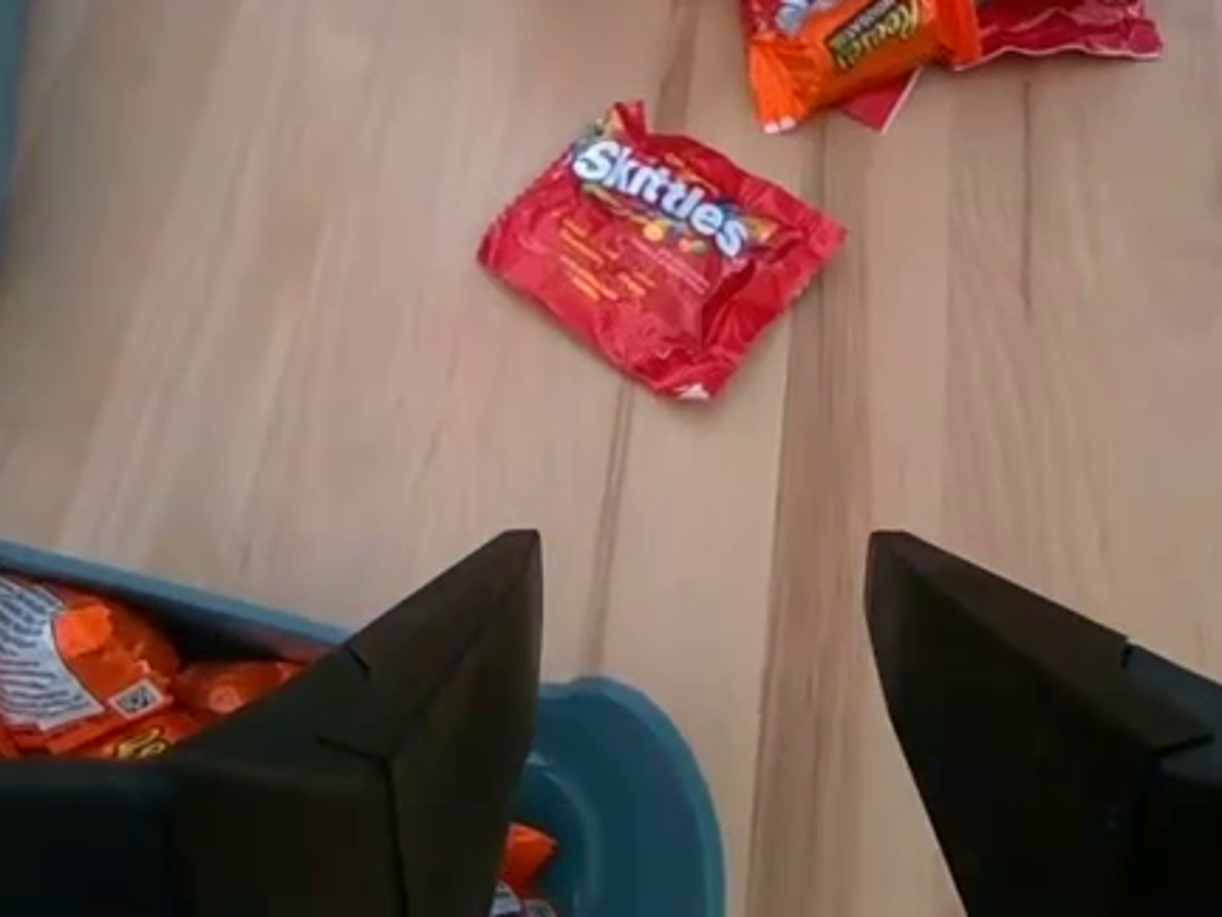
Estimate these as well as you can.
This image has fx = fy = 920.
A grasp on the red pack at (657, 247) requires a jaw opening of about 8.1 cm.
